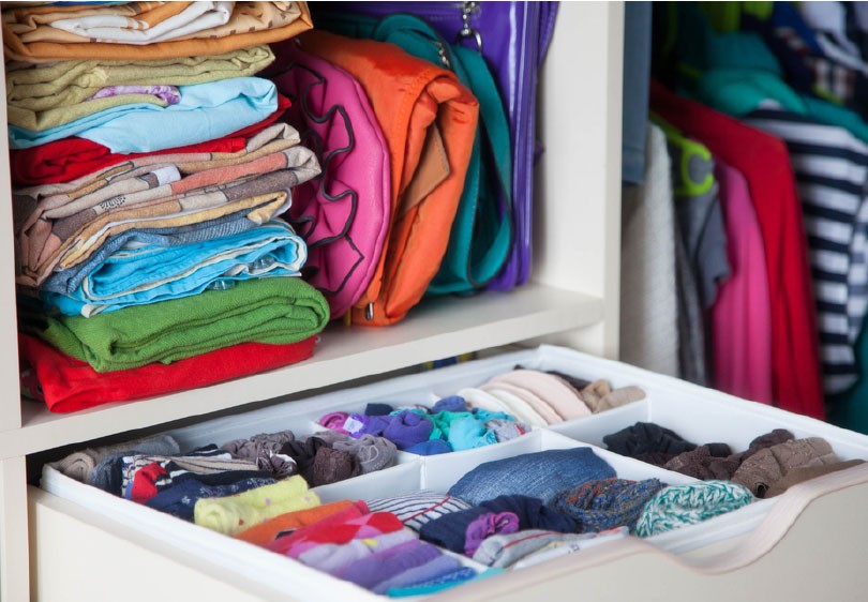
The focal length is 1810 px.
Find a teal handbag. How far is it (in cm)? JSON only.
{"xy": [487, 157], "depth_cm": 198.7}
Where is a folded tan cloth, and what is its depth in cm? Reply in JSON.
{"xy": [90, 76], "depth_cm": 161.4}
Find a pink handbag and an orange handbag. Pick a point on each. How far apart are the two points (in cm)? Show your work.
Pink handbag: at (344, 177), depth ≈ 182.1 cm
Orange handbag: at (415, 162), depth ≈ 180.9 cm
Difference in the image plane ≈ 7.3 cm
Depth difference = 182.1 - 180.9 = 1.2 cm
Straight-line distance = sqrt(difference in the image plane^2 + depth difference^2) = sqrt(7.3^2 + 1.2^2) = 7.4 cm
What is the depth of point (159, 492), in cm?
157.6
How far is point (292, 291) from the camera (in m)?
1.739
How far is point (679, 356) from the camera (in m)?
2.254
